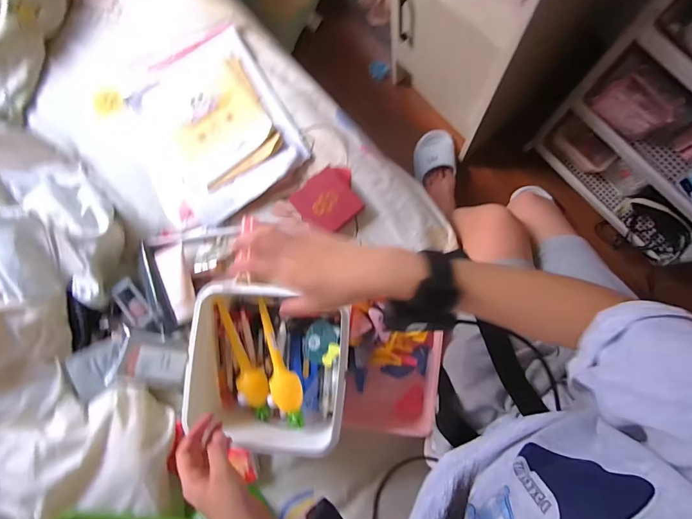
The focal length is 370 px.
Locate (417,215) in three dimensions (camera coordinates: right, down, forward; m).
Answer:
(0.113, -0.069, 0.587)

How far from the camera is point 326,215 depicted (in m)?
0.570

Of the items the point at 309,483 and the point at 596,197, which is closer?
the point at 309,483

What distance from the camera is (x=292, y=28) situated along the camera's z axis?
1.102 meters

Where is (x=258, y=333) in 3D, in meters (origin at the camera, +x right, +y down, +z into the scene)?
(-0.128, 0.110, 0.547)

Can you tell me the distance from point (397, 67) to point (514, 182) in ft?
1.512

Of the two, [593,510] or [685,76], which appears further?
[685,76]

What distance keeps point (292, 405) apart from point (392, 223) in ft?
0.994

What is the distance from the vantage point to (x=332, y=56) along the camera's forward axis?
1.171 meters

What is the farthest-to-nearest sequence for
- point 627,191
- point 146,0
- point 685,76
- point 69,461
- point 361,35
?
point 361,35
point 627,191
point 146,0
point 685,76
point 69,461

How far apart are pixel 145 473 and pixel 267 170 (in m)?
0.462

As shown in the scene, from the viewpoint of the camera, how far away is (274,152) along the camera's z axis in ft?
1.928

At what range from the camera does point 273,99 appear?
61.0 cm

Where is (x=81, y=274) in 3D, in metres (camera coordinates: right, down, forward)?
(-0.395, 0.023, 0.566)

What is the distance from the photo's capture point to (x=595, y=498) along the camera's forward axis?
0.210m

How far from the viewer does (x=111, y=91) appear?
2.116 ft

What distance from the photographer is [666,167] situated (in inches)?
29.49

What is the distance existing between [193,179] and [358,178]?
262 millimetres

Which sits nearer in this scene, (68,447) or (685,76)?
(68,447)

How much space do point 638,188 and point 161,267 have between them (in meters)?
1.050

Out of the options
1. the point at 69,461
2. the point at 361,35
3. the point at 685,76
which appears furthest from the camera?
the point at 361,35

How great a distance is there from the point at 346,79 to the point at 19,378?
1115 millimetres

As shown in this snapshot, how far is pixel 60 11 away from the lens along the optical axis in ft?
2.142
